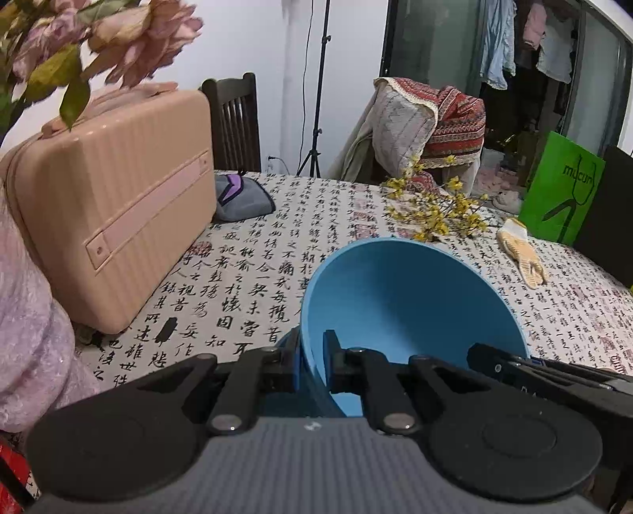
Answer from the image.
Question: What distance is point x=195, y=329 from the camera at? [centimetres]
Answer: 33.2

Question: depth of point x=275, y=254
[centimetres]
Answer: 46.2

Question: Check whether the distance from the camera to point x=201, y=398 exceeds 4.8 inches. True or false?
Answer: False

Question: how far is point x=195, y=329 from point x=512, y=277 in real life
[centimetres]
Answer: 54.5

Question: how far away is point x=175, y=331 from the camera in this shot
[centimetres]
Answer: 32.6

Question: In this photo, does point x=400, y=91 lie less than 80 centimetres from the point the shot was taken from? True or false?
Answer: False

